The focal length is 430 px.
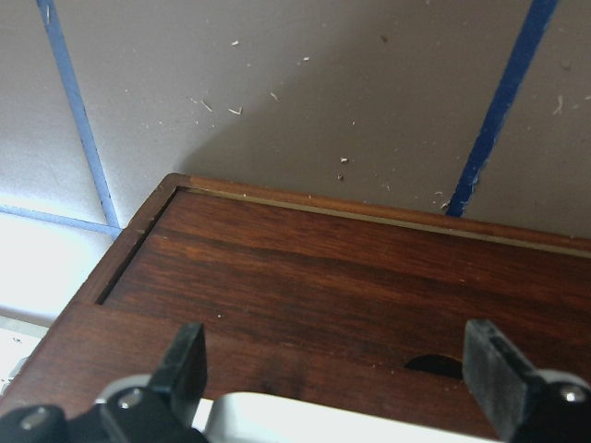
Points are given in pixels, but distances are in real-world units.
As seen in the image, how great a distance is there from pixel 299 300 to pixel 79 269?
0.266 m

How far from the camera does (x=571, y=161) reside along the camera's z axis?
0.221 m

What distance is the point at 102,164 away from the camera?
0.295 meters

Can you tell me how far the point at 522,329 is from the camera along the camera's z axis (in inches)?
8.25

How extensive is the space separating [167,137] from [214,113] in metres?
0.039

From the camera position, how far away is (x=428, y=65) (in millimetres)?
204

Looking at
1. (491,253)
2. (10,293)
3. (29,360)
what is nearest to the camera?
(29,360)

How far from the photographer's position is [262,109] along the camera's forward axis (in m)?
0.239

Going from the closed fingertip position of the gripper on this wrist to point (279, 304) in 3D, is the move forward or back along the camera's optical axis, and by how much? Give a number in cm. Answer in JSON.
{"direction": "forward", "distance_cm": 5.1}

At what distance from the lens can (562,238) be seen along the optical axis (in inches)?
9.89

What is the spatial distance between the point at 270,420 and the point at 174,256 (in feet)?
0.357

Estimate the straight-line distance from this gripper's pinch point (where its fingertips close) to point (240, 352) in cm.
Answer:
4.6

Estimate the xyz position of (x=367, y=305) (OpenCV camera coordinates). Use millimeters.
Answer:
(32, 42, 214)

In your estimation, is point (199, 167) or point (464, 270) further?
point (199, 167)

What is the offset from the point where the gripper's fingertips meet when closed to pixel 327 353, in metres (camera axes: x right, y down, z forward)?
(-0.001, 0.017, 0.021)

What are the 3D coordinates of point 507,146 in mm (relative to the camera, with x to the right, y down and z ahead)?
(106, -39, 223)

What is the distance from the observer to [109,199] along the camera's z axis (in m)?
0.317

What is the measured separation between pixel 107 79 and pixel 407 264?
0.200 meters

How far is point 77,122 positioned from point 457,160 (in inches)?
9.18

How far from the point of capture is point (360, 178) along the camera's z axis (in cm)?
25.7

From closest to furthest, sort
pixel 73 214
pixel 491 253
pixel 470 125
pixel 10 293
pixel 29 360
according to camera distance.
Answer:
1. pixel 29 360
2. pixel 470 125
3. pixel 491 253
4. pixel 73 214
5. pixel 10 293

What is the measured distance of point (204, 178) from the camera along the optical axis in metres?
0.276

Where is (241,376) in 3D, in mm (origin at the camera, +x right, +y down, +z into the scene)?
(-25, 63, 174)

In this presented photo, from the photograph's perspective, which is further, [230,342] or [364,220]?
[364,220]

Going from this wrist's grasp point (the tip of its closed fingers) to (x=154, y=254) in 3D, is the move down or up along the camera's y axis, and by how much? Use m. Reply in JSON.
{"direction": "up", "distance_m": 0.021}

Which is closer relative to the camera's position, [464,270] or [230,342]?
[230,342]

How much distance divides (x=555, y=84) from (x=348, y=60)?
0.315 ft
